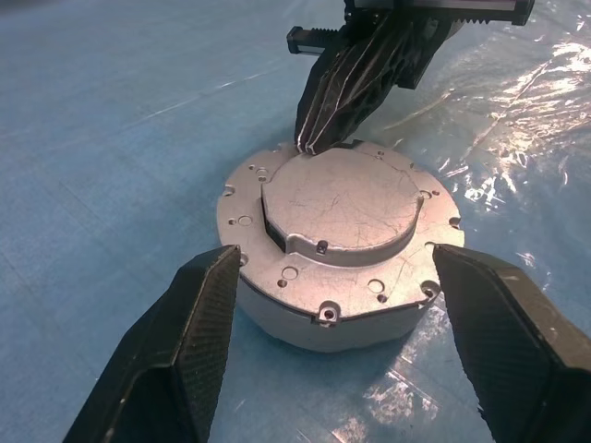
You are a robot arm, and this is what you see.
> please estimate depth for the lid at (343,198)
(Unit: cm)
13.0
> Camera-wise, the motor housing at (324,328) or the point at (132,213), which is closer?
motor housing at (324,328)
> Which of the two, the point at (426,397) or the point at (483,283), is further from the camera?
point at (426,397)
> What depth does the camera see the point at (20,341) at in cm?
14.2
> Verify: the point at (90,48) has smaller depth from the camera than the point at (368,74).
nope
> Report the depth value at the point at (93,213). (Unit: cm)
18.9
